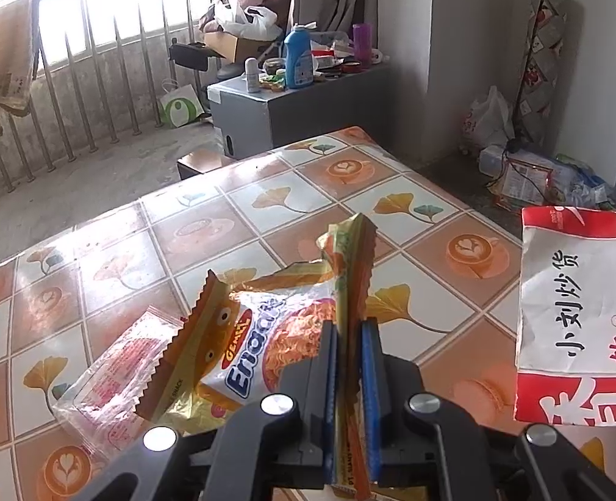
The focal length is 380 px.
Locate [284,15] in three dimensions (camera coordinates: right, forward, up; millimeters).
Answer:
(-118, 1341, 970)

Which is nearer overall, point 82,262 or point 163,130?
point 82,262

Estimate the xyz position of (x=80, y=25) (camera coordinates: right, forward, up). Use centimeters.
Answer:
(-127.9, 150.1, 120.2)

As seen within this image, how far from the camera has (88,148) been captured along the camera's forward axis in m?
1.89

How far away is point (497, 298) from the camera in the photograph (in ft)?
0.92

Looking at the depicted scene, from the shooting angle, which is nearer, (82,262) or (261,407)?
(261,407)

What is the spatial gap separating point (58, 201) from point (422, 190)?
173.1 centimetres

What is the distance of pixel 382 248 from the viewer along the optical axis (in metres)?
0.34

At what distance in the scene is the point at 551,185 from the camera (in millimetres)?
1140

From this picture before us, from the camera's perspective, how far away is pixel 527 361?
0.550 feet

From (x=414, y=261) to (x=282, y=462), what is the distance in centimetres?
28.2

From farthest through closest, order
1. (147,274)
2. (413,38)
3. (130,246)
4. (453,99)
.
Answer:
(453,99), (413,38), (130,246), (147,274)

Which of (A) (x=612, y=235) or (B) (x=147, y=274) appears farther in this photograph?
(B) (x=147, y=274)

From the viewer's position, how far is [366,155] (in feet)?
1.59

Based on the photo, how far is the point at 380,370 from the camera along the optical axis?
8.3 cm

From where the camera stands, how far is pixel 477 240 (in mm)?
336

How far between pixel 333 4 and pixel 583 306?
1.47 meters

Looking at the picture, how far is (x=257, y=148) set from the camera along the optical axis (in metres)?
1.10

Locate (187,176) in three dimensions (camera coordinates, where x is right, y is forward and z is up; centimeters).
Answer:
(-40.7, 120.2, 24.6)

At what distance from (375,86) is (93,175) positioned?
141.7 cm

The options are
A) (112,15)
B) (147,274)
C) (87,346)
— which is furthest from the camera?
(112,15)

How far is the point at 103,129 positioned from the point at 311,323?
226.4 cm

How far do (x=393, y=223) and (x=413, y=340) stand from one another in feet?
0.47
